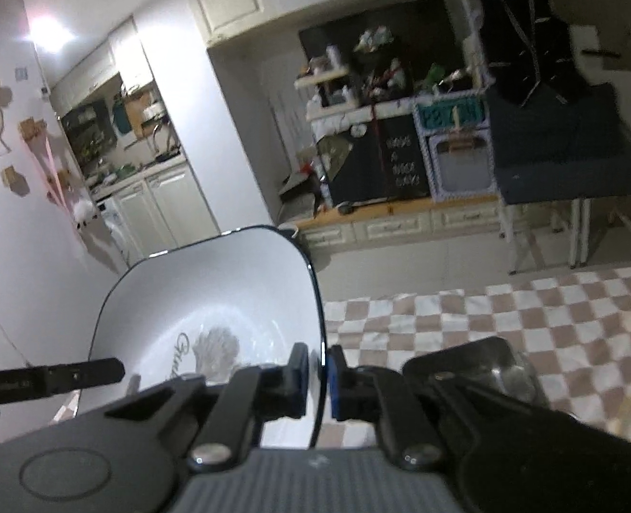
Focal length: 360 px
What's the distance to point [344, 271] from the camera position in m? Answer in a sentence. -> Point [344, 271] has a depth from the camera of 2.08 meters.
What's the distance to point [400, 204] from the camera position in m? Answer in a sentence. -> Point [400, 204] has a depth from the camera of 2.04 meters.
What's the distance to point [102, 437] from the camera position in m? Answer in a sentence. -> Point [102, 437] has a depth from the camera of 0.05 meters.
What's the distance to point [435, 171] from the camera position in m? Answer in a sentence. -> Point [435, 171] has a depth from the camera of 1.84 meters.
